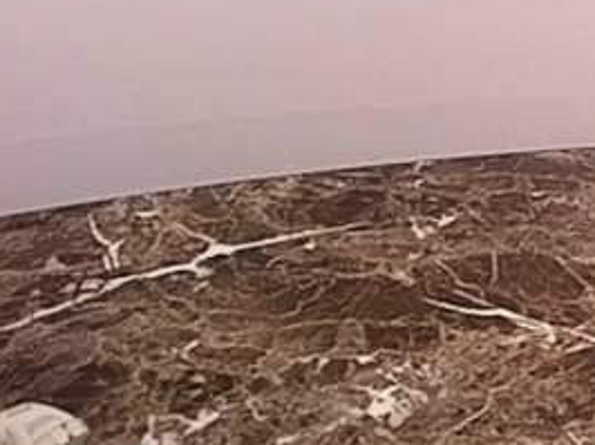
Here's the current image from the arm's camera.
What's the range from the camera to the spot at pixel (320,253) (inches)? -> The spot at pixel (320,253) sits about 19.2in away.
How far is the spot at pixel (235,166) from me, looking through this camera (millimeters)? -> Depth: 598mm.
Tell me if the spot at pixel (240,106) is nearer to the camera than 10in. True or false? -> False.
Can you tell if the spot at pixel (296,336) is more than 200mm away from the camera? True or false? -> True.
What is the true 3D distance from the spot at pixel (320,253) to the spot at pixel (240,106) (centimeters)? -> My estimate is 14.9cm.
